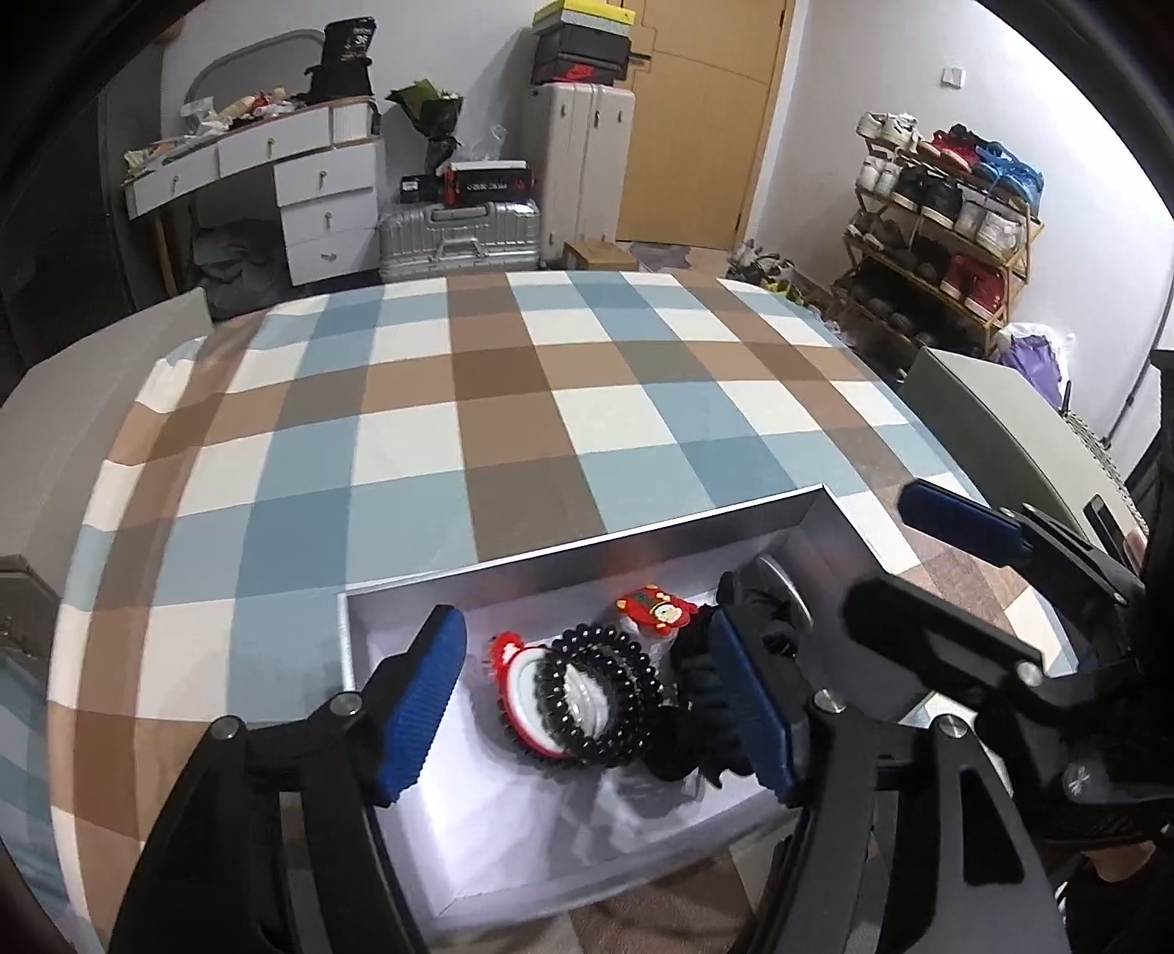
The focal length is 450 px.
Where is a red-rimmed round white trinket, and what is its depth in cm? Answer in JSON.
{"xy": [514, 679], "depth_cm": 13.9}
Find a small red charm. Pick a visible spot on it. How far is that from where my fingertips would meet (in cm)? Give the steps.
Where the fingertips would meet: at (587, 619), depth ≈ 13.1 cm
Small red charm: at (655, 610), depth ≈ 16.1 cm
Ahead = object depth - fingertip depth = 16.1 - 13.1 = 3.0 cm
Right of the fingertips ≈ 2.5 cm
Down from the fingertips ≈ 0.5 cm
Straight-line distance = sqrt(ahead^2 + right^2 + down^2) = sqrt(3.0^2 + 2.5^2 + 0.5^2) = 3.9 cm
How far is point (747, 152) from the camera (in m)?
1.639
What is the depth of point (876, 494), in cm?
26.6
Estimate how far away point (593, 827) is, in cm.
12.9
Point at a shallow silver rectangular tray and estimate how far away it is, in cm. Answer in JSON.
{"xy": [588, 547], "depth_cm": 13.8}
